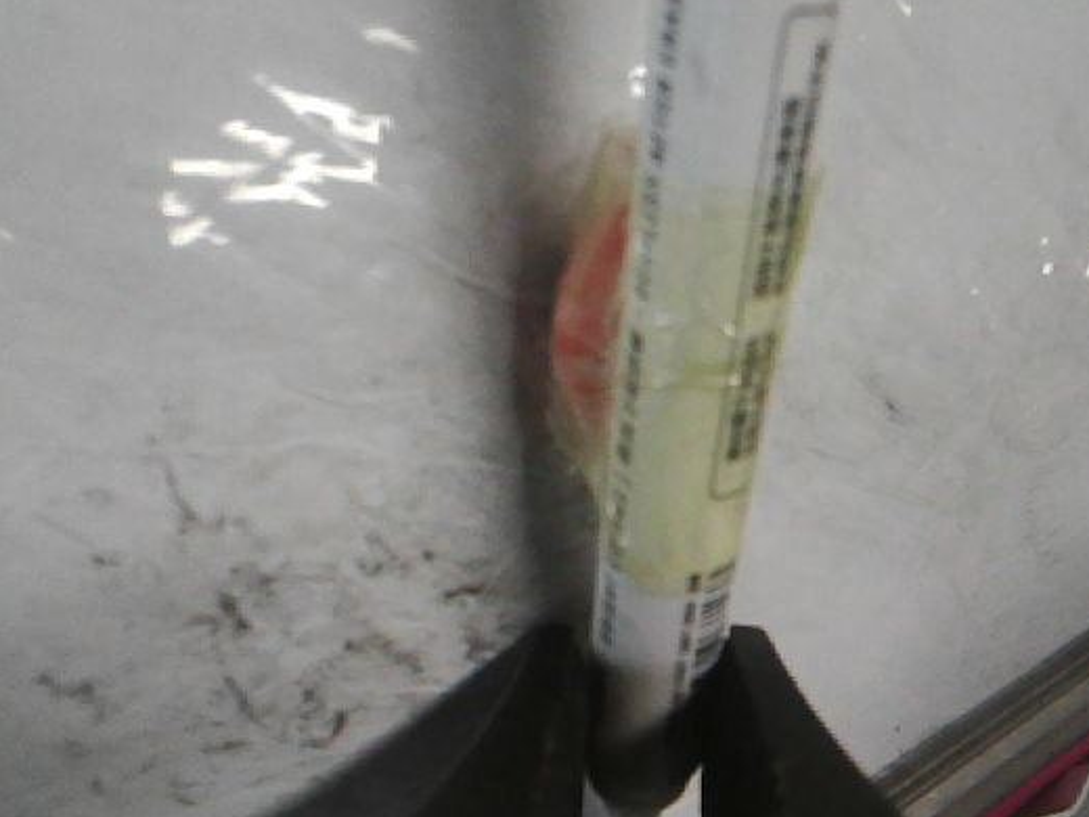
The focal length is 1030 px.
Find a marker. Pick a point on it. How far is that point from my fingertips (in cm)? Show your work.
Where the fingertips would meet: pixel (649, 703), depth ~ 11.6 cm
Marker: pixel (742, 24), depth ~ 7.4 cm
Ahead = object depth - fingertip depth = 7.4 - 11.6 = -4.2 cm
Right of the fingertips ~ 0.7 cm
Down from the fingertips ~ -6.1 cm
Total distance = sqrt(ahead**2 + right**2 + down**2) = sqrt((-4.2)**2 + 0.7**2 + (-6.1)**2) = 7.4 cm
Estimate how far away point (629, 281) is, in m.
0.089
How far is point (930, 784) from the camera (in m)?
0.176
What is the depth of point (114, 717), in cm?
9.8
